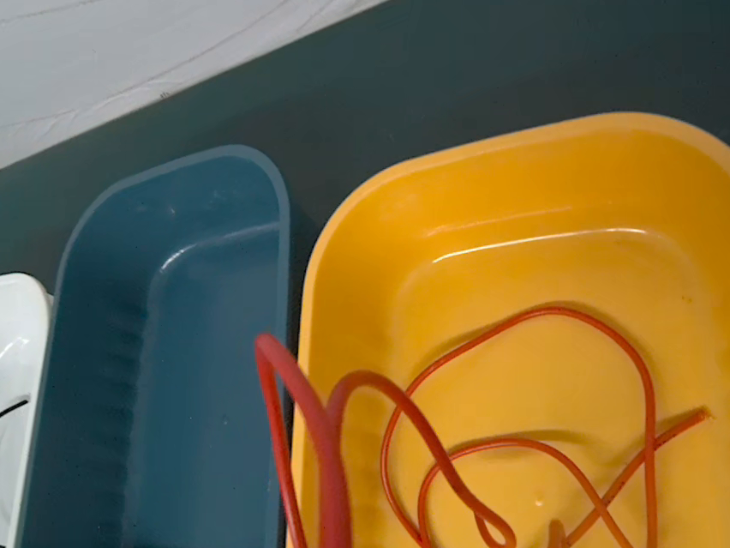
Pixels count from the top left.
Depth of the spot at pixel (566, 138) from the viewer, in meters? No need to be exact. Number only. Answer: 0.21
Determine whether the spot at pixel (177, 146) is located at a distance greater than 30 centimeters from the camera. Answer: yes
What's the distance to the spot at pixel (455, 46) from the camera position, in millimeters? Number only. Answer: 332
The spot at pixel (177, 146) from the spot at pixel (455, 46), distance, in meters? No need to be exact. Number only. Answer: 0.21
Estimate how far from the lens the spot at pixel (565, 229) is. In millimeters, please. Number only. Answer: 262
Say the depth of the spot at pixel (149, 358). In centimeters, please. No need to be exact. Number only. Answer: 36
